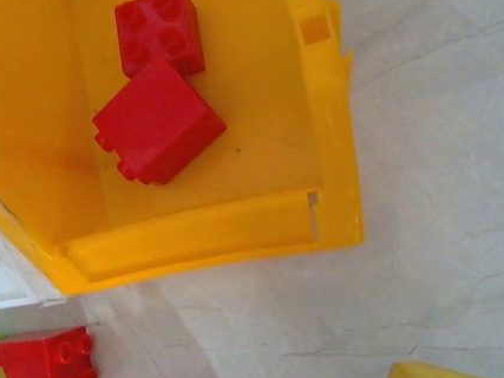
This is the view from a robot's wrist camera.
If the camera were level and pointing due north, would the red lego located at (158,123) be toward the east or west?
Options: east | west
west
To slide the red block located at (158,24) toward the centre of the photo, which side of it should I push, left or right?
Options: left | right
left
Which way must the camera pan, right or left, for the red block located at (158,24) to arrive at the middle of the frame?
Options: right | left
left
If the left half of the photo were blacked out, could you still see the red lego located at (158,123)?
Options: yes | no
no
